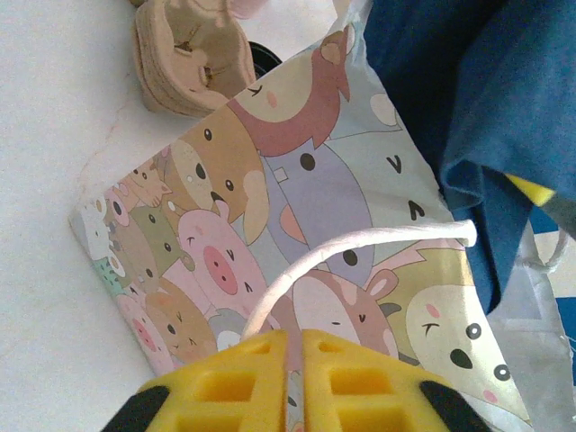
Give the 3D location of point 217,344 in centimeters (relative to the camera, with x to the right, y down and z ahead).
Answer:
(-4.0, 7.2, 19.7)

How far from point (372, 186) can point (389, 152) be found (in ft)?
0.040

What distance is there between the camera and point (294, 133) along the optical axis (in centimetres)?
12.1

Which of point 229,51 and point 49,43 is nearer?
point 49,43

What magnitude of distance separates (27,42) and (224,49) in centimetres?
16.2

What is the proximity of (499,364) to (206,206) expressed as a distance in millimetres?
126

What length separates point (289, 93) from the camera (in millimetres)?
117

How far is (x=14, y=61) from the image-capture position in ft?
0.863

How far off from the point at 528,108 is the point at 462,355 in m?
0.073

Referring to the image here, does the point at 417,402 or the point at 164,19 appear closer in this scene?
the point at 417,402

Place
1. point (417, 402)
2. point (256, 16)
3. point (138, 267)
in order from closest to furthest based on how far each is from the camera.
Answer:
1. point (417, 402)
2. point (138, 267)
3. point (256, 16)

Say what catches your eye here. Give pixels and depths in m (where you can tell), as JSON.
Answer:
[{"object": "white cord handle", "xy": [360, 243]}, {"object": "brown moulded-pulp carrier", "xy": [193, 54], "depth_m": 0.348}]

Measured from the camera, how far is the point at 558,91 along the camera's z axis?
0.087m

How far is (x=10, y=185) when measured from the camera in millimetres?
245

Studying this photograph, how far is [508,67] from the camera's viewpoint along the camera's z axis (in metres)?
0.089

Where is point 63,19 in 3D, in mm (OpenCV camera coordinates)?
(-190, -166, 296)

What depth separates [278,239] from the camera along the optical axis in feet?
0.460

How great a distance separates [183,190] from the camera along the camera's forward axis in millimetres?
169
